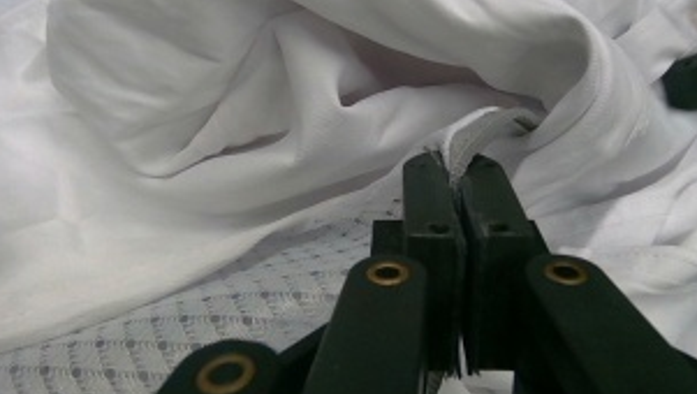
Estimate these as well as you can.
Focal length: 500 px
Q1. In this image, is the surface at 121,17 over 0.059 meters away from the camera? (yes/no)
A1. Yes

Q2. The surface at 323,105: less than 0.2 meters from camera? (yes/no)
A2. Yes

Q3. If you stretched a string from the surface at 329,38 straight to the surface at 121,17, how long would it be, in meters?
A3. 0.058

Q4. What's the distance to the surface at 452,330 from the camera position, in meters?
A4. 0.078

